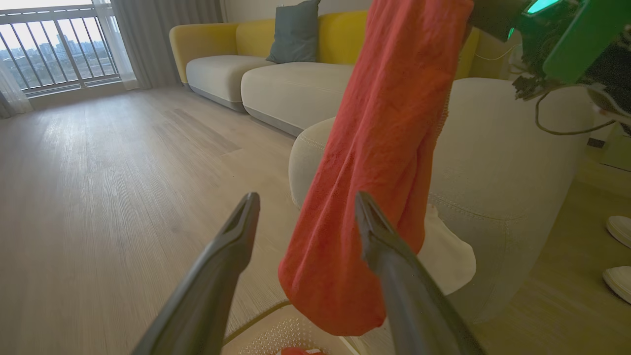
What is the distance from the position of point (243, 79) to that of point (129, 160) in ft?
2.798

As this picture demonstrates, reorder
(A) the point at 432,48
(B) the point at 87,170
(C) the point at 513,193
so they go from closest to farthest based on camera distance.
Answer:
(A) the point at 432,48, (C) the point at 513,193, (B) the point at 87,170

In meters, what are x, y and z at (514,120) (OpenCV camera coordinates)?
(0.492, -0.124, 0.575)

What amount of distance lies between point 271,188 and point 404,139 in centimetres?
89.5

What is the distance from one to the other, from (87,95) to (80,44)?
0.548 metres

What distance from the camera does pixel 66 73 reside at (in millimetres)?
2521

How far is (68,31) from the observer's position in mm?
2411

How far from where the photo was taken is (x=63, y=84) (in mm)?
2525

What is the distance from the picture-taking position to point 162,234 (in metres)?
0.810

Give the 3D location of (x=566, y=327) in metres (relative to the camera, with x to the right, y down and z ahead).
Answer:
(0.589, 0.364, 0.518)

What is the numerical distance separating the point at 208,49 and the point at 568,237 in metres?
3.043

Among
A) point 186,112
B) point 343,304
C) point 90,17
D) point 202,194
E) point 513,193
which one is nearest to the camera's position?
point 343,304

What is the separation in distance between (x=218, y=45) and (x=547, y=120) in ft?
9.300

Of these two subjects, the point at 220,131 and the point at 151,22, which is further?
the point at 151,22

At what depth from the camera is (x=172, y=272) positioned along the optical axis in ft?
2.233

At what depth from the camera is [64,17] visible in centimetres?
235.0

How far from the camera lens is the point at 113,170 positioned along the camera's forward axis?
3.966 feet

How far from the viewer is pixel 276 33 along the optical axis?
1.910m

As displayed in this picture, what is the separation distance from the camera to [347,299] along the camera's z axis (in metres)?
0.218

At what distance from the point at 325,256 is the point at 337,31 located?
1730 mm

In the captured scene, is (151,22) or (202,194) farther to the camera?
(151,22)

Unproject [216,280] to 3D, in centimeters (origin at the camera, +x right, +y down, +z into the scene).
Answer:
(-2.7, 3.1, 6.7)

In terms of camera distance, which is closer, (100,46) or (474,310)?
(474,310)
